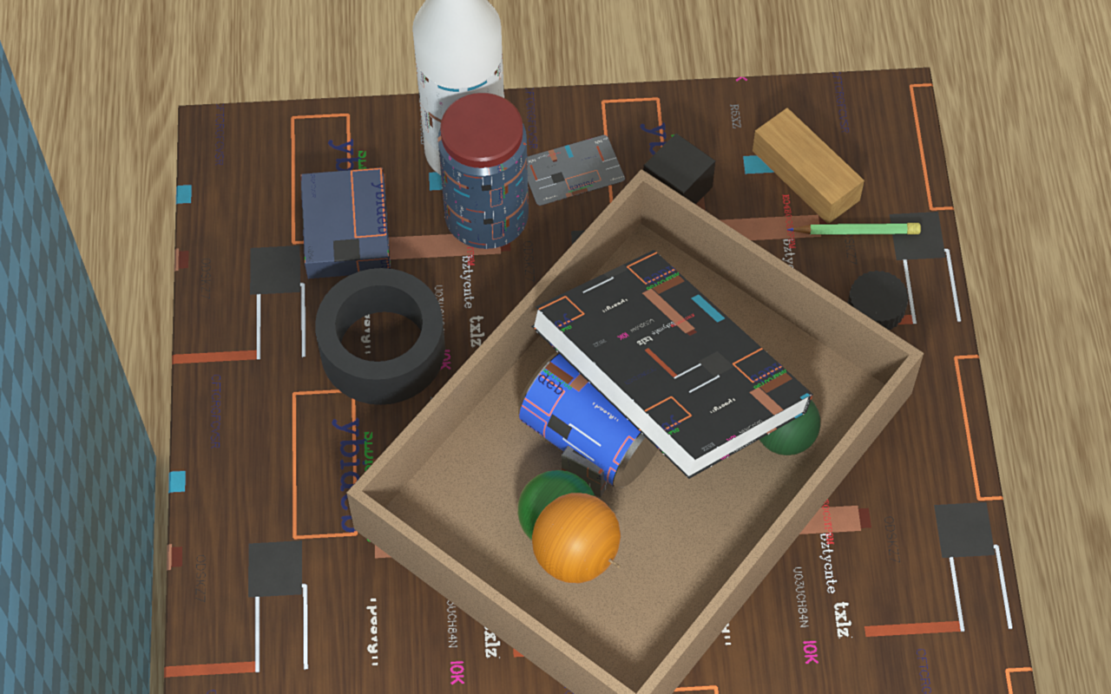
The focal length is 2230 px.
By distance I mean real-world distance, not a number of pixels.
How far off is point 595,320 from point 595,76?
123.3 centimetres

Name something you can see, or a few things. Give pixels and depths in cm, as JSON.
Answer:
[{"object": "block", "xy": [807, 166], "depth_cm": 202.7}, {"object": "can", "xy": [583, 422], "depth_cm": 186.2}]

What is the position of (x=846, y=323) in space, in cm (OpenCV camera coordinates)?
(25.1, -2.1, 191.9)

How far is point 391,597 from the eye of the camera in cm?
186.5

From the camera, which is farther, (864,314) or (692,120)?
(692,120)

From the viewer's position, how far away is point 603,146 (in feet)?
6.815

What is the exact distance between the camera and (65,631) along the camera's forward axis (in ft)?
7.100

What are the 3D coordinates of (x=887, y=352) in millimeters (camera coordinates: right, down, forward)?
(284, 5, 1910)

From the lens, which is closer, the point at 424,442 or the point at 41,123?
the point at 424,442

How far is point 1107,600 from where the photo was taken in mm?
2690

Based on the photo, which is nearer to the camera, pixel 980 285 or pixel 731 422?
pixel 731 422

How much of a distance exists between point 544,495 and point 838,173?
430 mm

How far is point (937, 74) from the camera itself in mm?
3057

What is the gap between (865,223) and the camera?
2037mm

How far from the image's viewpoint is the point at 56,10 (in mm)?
3113

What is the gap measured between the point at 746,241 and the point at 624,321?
14.3 centimetres

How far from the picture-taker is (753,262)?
6.390 feet

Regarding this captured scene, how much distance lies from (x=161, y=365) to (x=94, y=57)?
499mm
